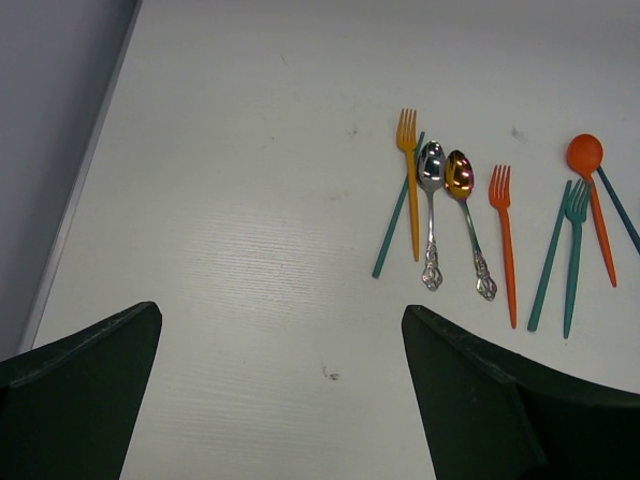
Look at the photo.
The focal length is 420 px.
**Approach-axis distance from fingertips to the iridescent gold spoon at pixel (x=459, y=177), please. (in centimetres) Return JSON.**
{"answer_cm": 27.3}

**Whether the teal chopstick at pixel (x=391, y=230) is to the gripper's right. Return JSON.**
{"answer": true}

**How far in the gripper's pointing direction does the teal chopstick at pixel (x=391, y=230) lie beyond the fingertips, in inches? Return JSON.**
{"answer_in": 8.9}

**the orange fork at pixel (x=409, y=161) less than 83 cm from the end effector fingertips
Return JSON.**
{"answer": true}

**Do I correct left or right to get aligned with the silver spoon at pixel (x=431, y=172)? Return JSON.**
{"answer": "right"}

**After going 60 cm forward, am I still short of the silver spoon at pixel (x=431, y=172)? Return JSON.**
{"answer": false}

